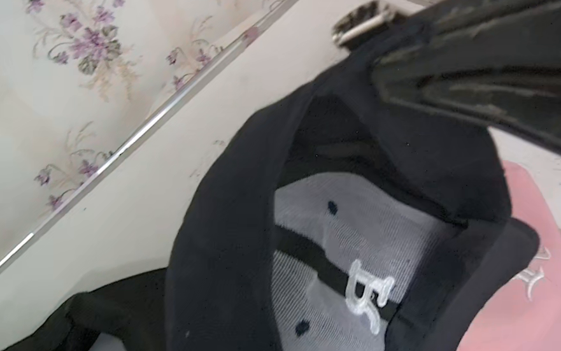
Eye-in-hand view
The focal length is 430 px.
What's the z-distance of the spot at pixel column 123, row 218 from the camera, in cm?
55.3
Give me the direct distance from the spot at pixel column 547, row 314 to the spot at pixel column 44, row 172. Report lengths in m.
0.585
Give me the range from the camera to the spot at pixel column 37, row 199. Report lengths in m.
0.589
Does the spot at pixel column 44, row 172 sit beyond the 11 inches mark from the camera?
yes
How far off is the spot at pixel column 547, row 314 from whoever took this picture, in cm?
34.0
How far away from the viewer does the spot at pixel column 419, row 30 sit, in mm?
98
